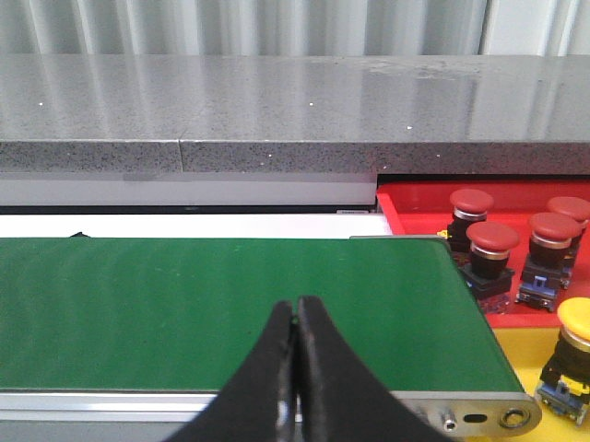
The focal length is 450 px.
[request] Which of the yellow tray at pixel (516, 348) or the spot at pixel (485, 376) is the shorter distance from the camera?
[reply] The spot at pixel (485, 376)
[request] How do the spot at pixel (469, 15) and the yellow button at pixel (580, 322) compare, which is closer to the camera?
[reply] The yellow button at pixel (580, 322)
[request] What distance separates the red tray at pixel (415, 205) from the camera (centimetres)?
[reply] About 54.1 centimetres
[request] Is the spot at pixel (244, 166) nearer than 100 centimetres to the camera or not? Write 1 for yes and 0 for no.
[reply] 1
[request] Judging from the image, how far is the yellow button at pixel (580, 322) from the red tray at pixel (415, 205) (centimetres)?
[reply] About 28.4 centimetres
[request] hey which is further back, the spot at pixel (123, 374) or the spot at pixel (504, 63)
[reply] The spot at pixel (504, 63)
